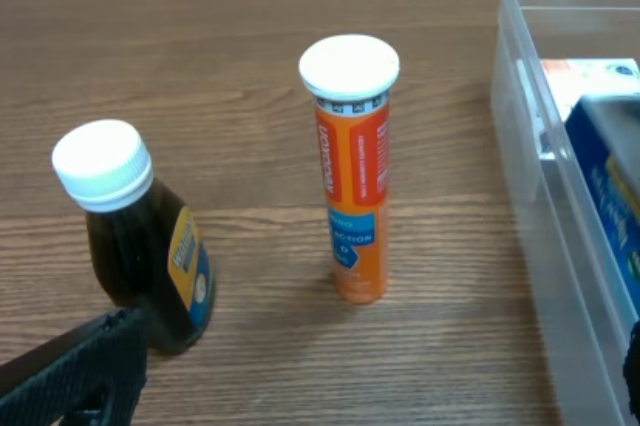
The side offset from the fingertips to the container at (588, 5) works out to 13.7cm to the right.
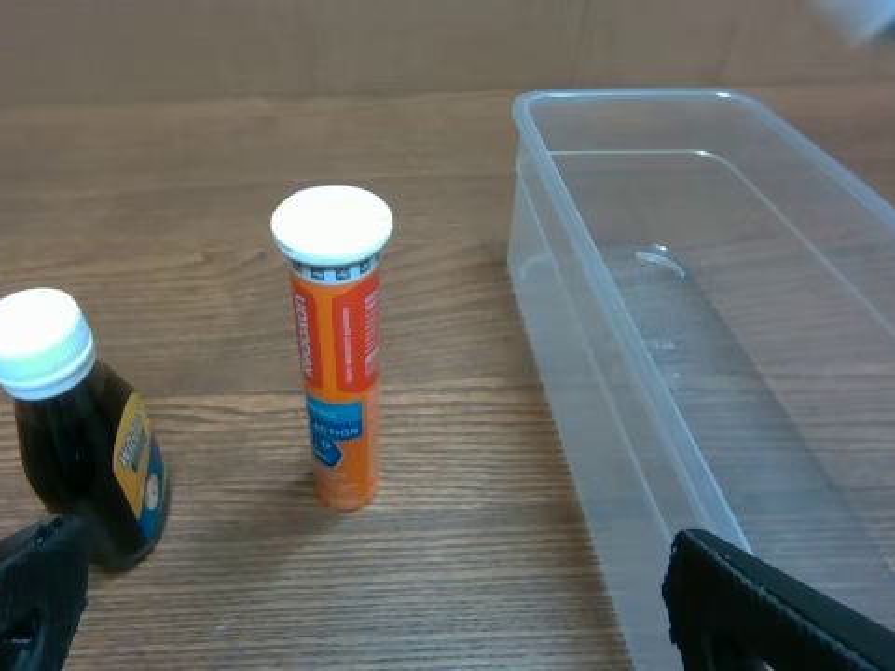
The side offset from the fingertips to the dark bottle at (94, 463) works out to 9.1cm to the left.
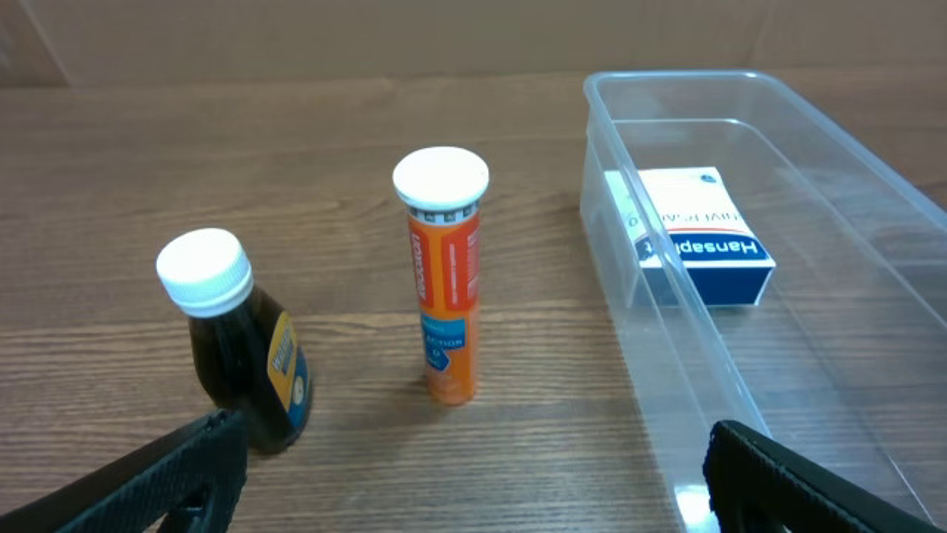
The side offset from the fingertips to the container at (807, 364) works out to 19.0cm to the right.
